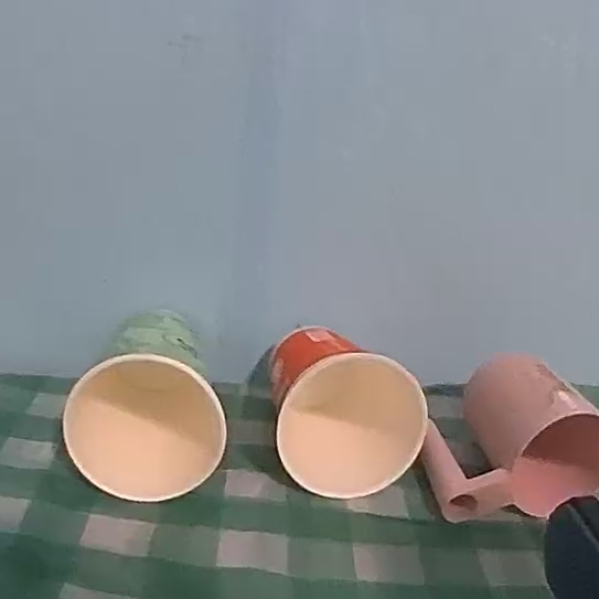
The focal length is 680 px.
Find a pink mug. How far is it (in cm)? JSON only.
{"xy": [574, 451], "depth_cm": 39.2}
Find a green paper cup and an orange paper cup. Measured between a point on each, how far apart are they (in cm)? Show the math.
Green paper cup: pixel (145, 426), depth ≈ 39.9 cm
Orange paper cup: pixel (353, 412), depth ≈ 40.1 cm
Offset across the image ≈ 12.6 cm
Depth offset = 40.1 - 39.9 = 0.2 cm
Distance = √(offset across the image² + depth offset²) = √(12.6² + 0.2²) = 12.6 cm
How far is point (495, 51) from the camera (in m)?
0.430
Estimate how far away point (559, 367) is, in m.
0.530
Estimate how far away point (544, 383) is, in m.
0.389
